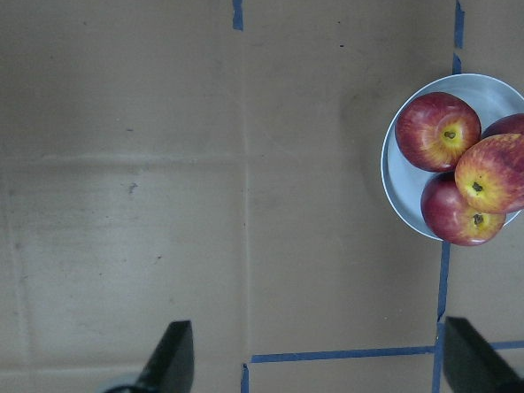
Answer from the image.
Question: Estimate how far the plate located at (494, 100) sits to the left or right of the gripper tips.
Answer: The left/right displacement of the plate located at (494, 100) relative to the tool tip is 21.7 centimeters right.

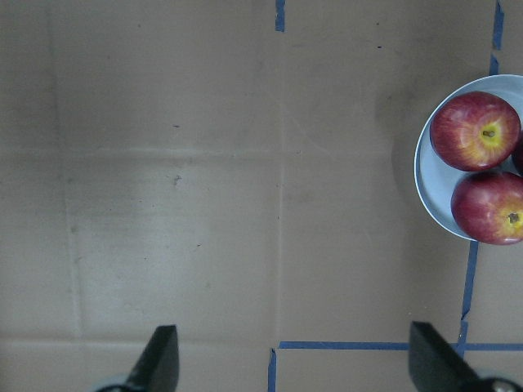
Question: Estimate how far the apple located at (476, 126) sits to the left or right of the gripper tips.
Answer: The left/right displacement of the apple located at (476, 126) relative to the tool tip is 18.8 centimeters right.

